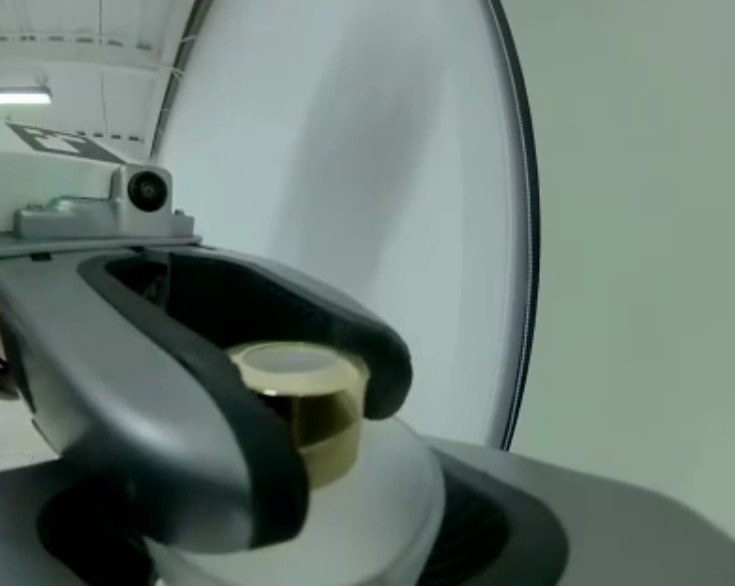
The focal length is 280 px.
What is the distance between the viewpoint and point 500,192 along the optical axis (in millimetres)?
291

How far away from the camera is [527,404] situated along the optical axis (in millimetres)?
334

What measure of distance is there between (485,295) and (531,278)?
7.0cm

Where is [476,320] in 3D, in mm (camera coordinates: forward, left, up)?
(308, -117, -28)

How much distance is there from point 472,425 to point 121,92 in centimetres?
328.6

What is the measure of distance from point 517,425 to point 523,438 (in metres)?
0.019

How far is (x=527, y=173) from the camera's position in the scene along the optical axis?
1.053 feet

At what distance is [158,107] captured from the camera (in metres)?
1.814

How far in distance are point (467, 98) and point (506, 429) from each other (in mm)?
379

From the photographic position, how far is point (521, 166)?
0.317 m

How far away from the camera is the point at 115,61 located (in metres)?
1.186

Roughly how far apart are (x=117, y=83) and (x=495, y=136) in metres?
3.007

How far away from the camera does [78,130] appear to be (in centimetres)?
190.1

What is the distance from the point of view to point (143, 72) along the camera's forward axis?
1.358 metres

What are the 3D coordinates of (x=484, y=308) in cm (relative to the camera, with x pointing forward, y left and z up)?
(30.6, -12.4, -1.6)

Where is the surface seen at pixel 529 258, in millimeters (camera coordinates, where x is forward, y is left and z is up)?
(326, -188, 40)

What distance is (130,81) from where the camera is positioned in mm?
1542
